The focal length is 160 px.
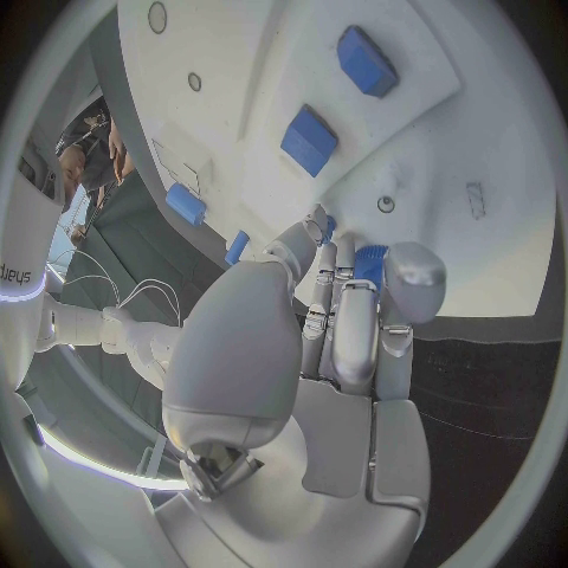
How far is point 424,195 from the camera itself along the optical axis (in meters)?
0.063

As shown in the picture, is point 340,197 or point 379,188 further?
point 340,197

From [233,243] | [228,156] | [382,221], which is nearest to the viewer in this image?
[382,221]

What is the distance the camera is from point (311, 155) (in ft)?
0.205

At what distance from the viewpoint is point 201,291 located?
1.089 meters

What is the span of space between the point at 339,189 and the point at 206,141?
0.123 m

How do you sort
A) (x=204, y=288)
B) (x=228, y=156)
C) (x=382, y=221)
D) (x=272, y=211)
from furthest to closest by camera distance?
(x=204, y=288)
(x=272, y=211)
(x=228, y=156)
(x=382, y=221)

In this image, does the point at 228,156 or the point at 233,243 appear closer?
the point at 228,156

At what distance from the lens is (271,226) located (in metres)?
0.172

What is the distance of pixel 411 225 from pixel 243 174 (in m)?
0.137

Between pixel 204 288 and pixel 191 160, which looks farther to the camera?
pixel 204 288

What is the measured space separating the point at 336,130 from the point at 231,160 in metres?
0.100

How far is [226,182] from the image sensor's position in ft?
0.503

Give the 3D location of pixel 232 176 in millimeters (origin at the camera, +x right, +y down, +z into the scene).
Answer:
(-54, -86, 140)

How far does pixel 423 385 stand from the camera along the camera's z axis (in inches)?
17.30

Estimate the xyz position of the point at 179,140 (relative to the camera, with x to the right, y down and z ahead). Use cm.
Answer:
(-10.7, -11.6, 11.3)

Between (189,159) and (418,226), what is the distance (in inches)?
7.68

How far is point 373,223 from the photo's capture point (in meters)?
0.097

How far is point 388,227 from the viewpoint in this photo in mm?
92

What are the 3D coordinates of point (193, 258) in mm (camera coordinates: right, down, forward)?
(-713, -166, 1104)

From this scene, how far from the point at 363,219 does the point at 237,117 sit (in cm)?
10.1

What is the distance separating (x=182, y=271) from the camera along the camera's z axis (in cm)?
104.5

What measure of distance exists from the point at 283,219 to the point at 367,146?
100mm
